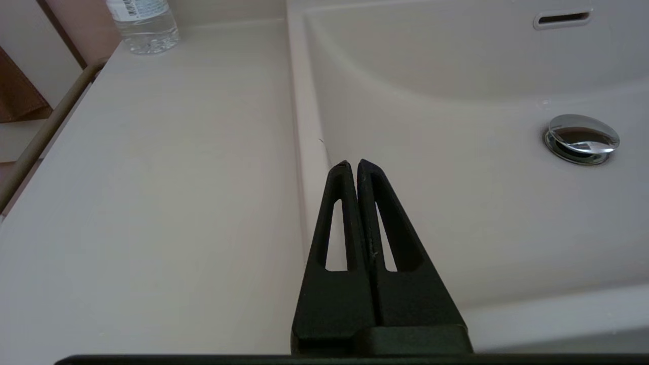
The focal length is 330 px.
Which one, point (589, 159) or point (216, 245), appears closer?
point (216, 245)

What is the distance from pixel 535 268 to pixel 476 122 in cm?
19.1

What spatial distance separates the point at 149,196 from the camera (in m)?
0.276

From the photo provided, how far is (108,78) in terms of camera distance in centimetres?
39.6

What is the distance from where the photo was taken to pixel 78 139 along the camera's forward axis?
1.080ft

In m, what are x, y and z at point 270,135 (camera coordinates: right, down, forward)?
(-0.051, -0.050, 0.313)

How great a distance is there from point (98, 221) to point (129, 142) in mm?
92

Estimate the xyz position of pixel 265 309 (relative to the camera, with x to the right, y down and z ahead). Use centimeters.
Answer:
(-3.8, 7.9, 21.2)

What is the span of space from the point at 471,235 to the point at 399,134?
138mm

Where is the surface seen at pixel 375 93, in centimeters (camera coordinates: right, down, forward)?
(6.1, -11.2, 39.3)

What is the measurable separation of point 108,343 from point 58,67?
20.50 inches

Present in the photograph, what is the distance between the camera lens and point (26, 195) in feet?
0.943

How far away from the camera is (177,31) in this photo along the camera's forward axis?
0.445 metres

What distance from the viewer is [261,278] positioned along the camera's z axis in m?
0.225

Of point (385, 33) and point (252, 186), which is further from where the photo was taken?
point (385, 33)

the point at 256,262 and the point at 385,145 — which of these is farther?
the point at 385,145

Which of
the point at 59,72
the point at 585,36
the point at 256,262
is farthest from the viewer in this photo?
the point at 59,72

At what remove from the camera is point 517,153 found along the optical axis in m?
0.364

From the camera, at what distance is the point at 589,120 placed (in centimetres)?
37.1

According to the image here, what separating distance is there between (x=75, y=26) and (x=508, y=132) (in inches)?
24.24

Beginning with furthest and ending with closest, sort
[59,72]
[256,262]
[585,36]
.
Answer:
1. [59,72]
2. [585,36]
3. [256,262]

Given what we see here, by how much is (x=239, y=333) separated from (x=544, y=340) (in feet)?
0.532

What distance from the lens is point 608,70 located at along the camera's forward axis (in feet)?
1.275
